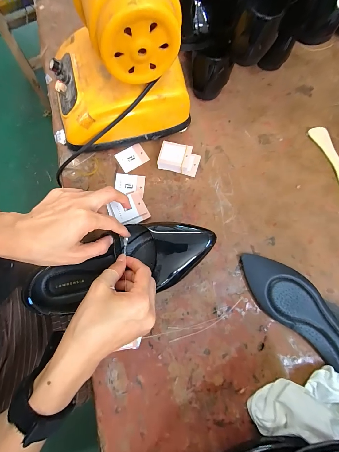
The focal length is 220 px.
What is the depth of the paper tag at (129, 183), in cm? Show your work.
Edge pixels: (114, 182), (144, 186)
True size across the line of sight ~ 5.1 cm
Apparent size = sqrt((144 - 114)**2 + (186 - 182)**2) = 30 px
Distance from the camera = focal length * true size / apparent size = 220 * 5.1 / 30 = 37.4 cm
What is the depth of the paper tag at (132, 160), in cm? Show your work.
Edge pixels: (119, 165), (144, 150)
True size across the line of sight ~ 5.1 cm
Apparent size = sqrt((144 - 119)**2 + (165 - 150)**2) = 29 px
Distance from the camera = focal length * true size / apparent size = 220 * 5.1 / 29 = 38.7 cm
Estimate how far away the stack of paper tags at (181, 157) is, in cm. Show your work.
Edge pixels: (159, 153), (199, 164)
True size across the line of sight ~ 6.9 cm
Apparent size = sqrt((199 - 159)**2 + (164 - 153)**2) = 41 px
Distance from the camera = focal length * true size / apparent size = 220 * 6.9 / 41 = 37.0 cm
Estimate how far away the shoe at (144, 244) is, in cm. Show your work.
Edge pixels: (24, 290), (216, 242)
True size across the line of sight ~ 27.4 cm
Apparent size = sqrt((216 - 24)**2 + (290 - 242)**2) = 198 px
Distance from the camera = focal length * true size / apparent size = 220 * 27.4 / 198 = 30.4 cm
